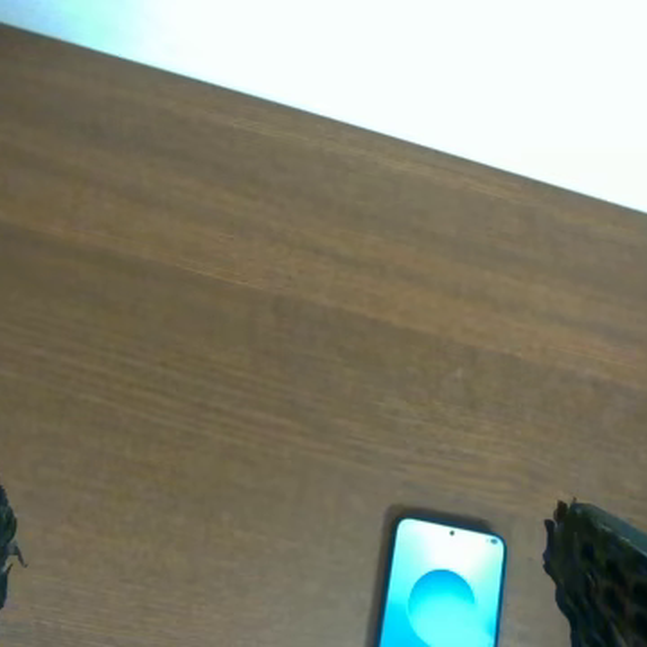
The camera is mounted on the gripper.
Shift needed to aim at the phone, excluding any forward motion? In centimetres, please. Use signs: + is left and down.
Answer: -9.4, 24.1
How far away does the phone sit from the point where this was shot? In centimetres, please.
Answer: 36.5
